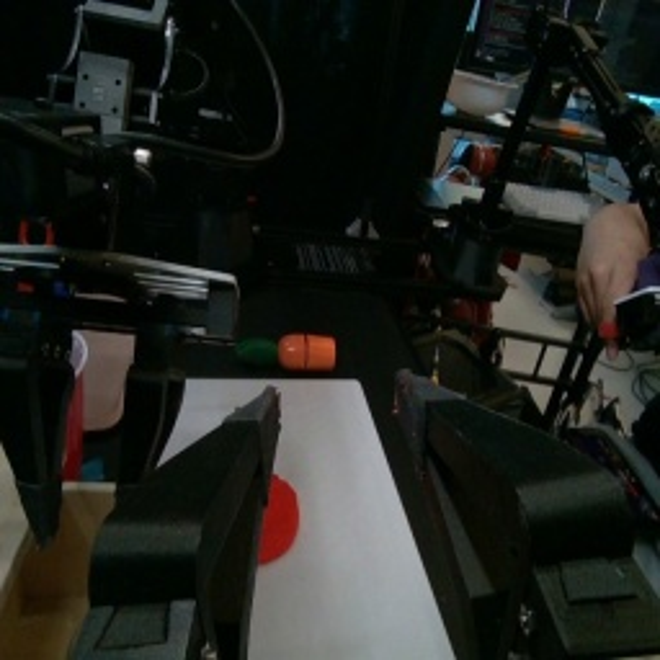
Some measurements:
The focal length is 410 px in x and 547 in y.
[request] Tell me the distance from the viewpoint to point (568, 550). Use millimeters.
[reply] 71 millimetres.
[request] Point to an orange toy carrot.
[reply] (290, 349)
